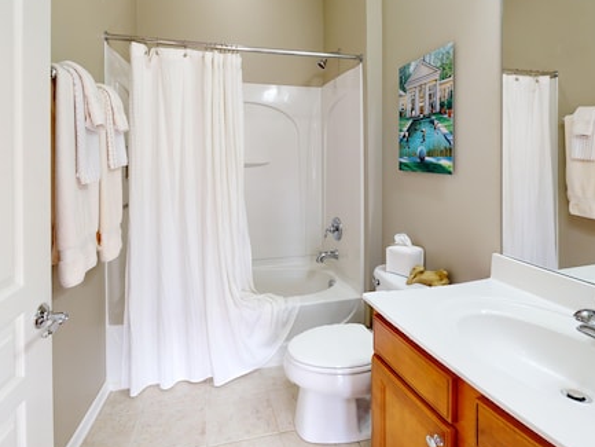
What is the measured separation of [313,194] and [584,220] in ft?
7.38

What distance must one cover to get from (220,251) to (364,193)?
999 mm

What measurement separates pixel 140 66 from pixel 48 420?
173 cm

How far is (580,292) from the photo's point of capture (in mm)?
1160

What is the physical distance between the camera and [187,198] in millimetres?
2141

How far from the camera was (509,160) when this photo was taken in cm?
150

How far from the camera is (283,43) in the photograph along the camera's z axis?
3193 mm

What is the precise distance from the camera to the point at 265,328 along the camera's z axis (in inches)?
91.3

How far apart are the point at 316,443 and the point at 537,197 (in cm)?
140

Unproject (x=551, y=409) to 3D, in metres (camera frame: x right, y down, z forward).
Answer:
(0.47, 0.34, 0.70)

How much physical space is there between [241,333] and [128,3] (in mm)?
2295

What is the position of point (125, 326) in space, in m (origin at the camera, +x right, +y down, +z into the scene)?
(-0.96, 0.58, 2.10)

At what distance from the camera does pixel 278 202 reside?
129 inches

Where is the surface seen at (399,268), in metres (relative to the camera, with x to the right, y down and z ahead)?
(0.53, 0.24, 1.99)

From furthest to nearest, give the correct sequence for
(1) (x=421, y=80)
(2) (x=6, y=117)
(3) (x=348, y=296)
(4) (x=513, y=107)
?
(3) (x=348, y=296) → (1) (x=421, y=80) → (4) (x=513, y=107) → (2) (x=6, y=117)

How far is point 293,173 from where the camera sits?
10.8 feet

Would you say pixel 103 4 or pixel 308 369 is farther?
pixel 103 4

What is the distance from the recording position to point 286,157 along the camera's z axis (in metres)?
3.26

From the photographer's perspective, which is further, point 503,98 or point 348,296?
point 348,296

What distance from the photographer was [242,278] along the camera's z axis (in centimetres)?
232

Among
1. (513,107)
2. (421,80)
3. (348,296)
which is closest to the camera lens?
(513,107)

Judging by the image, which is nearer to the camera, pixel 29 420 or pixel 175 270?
pixel 29 420

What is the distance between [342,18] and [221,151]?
1.46m
